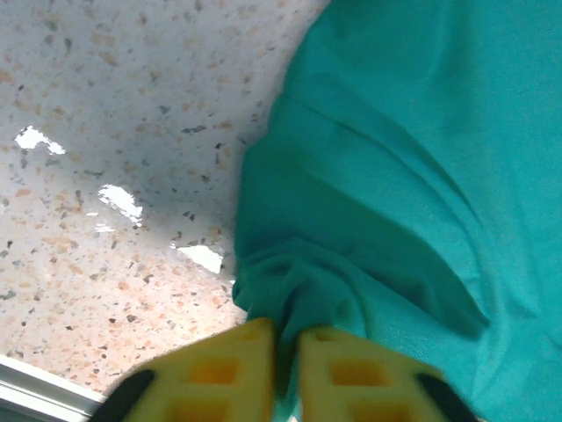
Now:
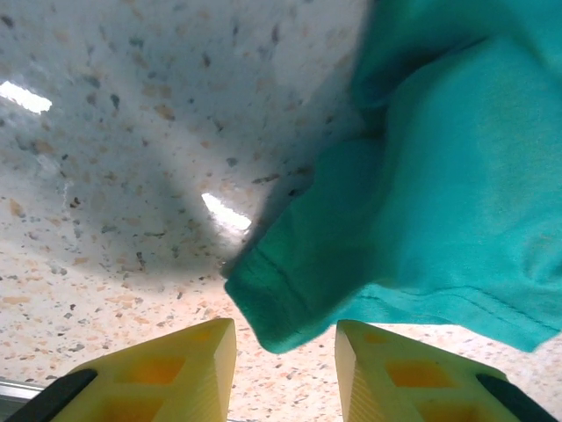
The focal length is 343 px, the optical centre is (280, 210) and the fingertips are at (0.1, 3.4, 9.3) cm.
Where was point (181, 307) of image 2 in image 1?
[114, 258]
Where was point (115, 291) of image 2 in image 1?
[52, 231]
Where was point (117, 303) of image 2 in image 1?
[52, 245]
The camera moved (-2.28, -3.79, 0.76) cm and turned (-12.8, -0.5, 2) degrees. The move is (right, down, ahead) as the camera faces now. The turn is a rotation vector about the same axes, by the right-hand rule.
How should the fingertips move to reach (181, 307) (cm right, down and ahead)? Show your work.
Match in image 1: (114, 258)
Lens distortion: small
Corrected for the turn = (114, 258) rotated by (12.8, 0.5, -2) degrees = (119, 187)
Disparity in y = 187 - 307 = -120 px
Pixels from centre = 187 - 210 = -23 px
Depth = (focal length · move down - pixels from centre · move ahead) / disparity = (343 · (-3.79) - (-23) · 0.76) / (-120) = (-1299.97 - (-17.48)) / (-120) = -1282.49 / (-120) = 10.7 cm
Right of the camera = (x - centre x) · depth / focal length = (181 - 280) · 10.7 / 343 = -3.1 cm
Down from the camera = (y - centre y) · depth / focal length = (307 - 210) · 10.7 / 343 = 3.0 cm
From the fingertips = (right, down, depth) - fingertips = (-3.1, 3.0, 10.7) - (0.1, 3.4, 9.3) = (-3.2, -0.4, 1.4) cm
Between the fingers? maybe
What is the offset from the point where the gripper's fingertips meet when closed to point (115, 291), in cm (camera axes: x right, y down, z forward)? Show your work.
Match in image 1: (52, 231)
Lens distortion: small
Corrected for the turn = (52, 231) rotated by (12.8, 0.5, -2) degrees = (54, 162)
Disparity in y = 162 - 291 = -129 px
Pixels from centre = 162 - 210 = -48 px
Depth = (focal length · move down - pixels from centre · move ahead) / disparity = (343 · (-3.79) - (-48) · 0.76) / (-129) = (-1299.97 - (-36.48)) / (-129) = -1263.49 / (-129) = 9.8 cm
Right of the camera = (x - centre x) · depth / focal length = (115 - 280) · 9.8 / 343 = -4.7 cm
Down from the camera = (y - centre y) · depth / focal length = (291 - 210) · 9.8 / 343 = 2.3 cm
From the fingertips = (right, down, depth) - fingertips = (-4.7, 2.3, 9.8) - (0.1, 3.4, 9.3) = (-4.8, -1.1, 0.5) cm
Between the fingers? maybe
